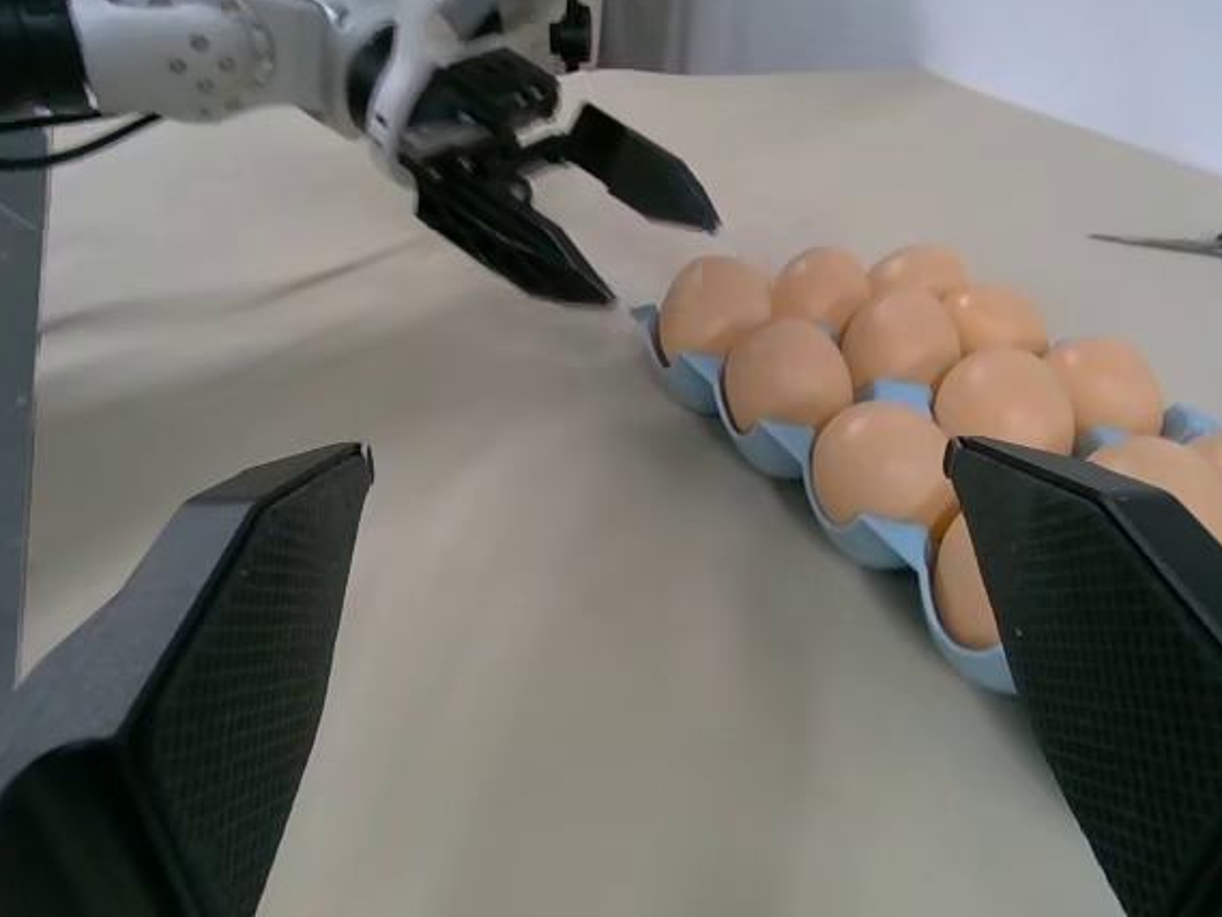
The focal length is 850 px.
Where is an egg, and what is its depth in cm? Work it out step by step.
Position in the image: (784, 374)
Edge pixels: (724, 376), (846, 373)
Size in pixels = √((846 − 724)² + (376 − 373)²) = 122 px
Real size ≈ 4.1 cm
Distance = focal length × real size ÷ size in pixels = 850 × 4.1 ÷ 122 = 28.6 cm
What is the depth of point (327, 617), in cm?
8.7
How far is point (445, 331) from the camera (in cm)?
35.9
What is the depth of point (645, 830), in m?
0.181
